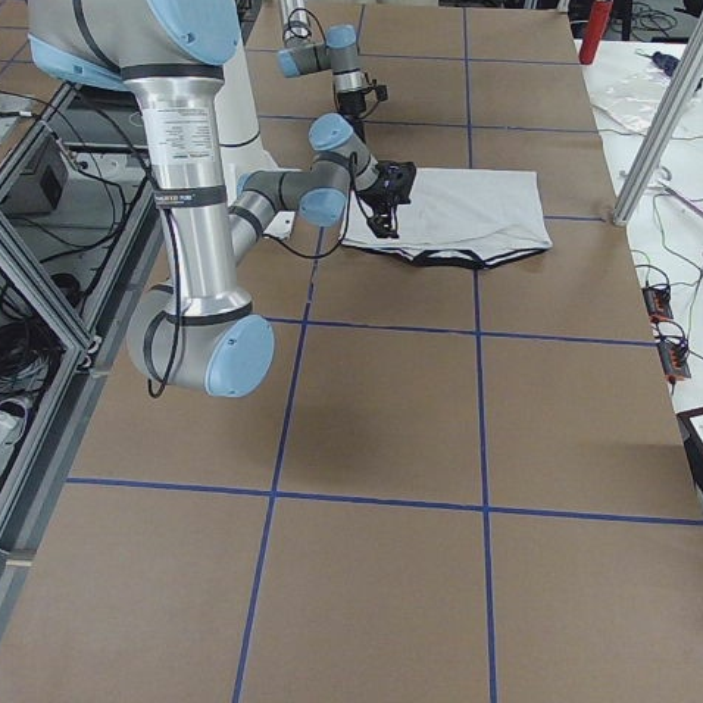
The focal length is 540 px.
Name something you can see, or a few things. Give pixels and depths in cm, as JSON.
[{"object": "clear plastic sheet", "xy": [634, 94], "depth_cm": 197.2}, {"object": "red cylinder bottle", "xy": [597, 19], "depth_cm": 199.0}, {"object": "aluminium frame rack", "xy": [28, 284], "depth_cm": 179.5}]
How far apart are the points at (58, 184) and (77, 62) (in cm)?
227.8
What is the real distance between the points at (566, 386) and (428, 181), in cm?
70.3
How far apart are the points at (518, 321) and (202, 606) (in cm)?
86.6
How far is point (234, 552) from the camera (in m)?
0.962
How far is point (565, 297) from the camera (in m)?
1.305
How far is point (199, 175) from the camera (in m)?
0.658
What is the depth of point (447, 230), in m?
1.407
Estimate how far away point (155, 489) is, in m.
1.027
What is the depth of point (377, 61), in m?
1.935
